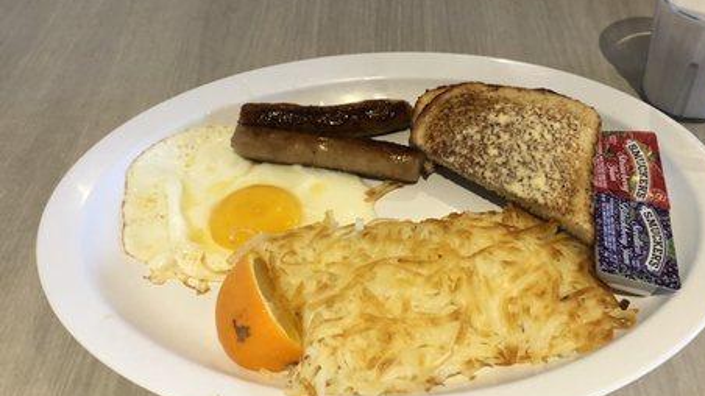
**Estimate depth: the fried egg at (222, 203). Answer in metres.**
0.392 m

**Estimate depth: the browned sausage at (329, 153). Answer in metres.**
0.399 m

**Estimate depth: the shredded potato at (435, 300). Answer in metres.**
0.337 m

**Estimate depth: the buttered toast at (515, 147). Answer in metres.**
0.391 m

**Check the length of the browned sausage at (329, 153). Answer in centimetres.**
9.6 cm

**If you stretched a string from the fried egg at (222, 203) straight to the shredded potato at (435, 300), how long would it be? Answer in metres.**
0.124 m

